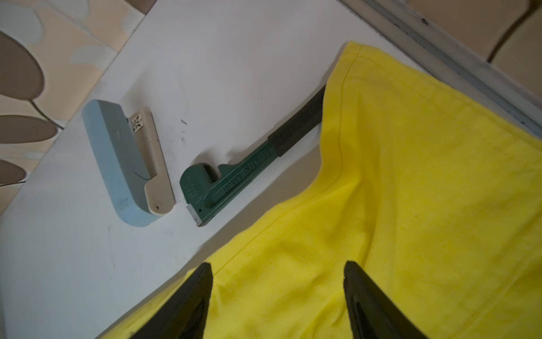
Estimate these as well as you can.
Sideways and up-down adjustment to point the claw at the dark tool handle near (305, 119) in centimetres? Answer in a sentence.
The alignment correction needed for the dark tool handle near (305, 119) in the tool frame is 3.0 centimeters right and 4.1 centimeters up.
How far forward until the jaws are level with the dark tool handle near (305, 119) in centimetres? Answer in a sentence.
The along-axis distance from the fingertips to the dark tool handle near (305, 119) works out to 12.3 centimeters.
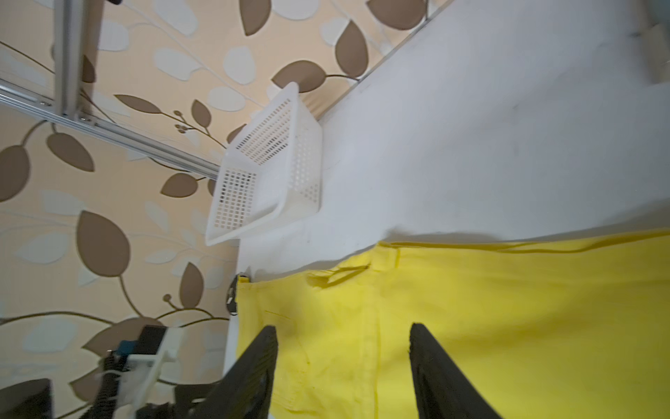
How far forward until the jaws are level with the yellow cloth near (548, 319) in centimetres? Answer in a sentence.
The along-axis distance from the fingertips to the yellow cloth works out to 7.0 centimeters.
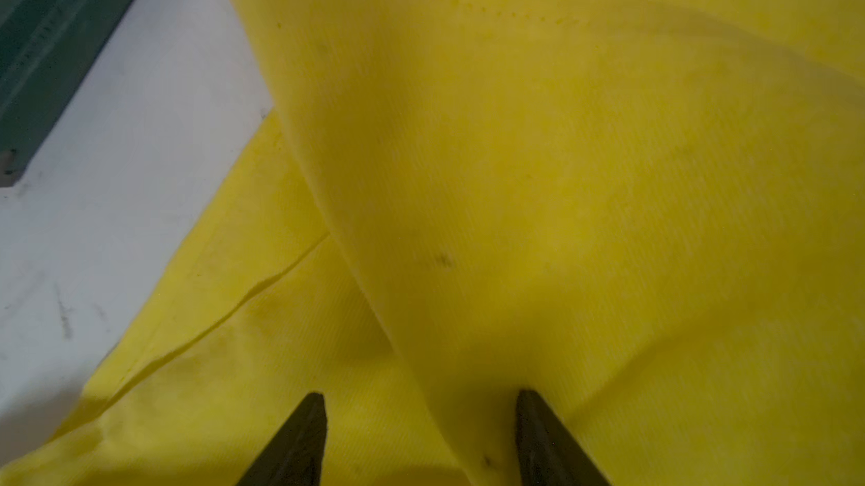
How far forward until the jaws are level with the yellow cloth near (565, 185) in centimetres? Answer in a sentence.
The along-axis distance from the fingertips to the yellow cloth works out to 2.6 centimeters.
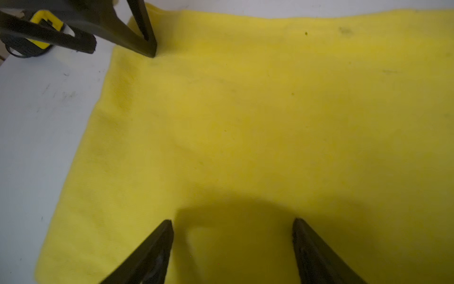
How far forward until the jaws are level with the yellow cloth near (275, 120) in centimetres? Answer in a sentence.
The along-axis distance from the fingertips to the yellow cloth works out to 4.3 centimeters.
